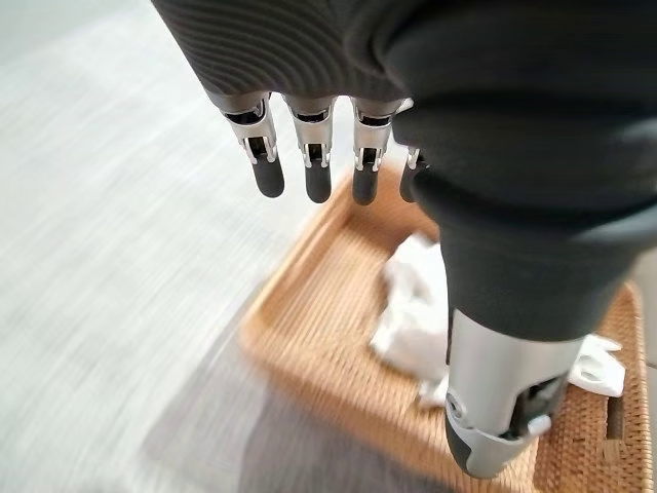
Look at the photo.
How far does point (x=209, y=290) lie from the point of view of this shot?
Roughly 507 millimeters.
Which of point (x=244, y=245) and point (x=361, y=202) is at the greater distance from the camera?
That would be point (x=244, y=245).
Point (x=413, y=340) is how far from the camera?
Somewhere near 367 millimeters.
Point (x=74, y=263) — depth?
I'd say 491 millimeters.
What is the direct line distance between point (x=413, y=340) and point (x=581, y=393)?
Estimated: 198 millimeters.
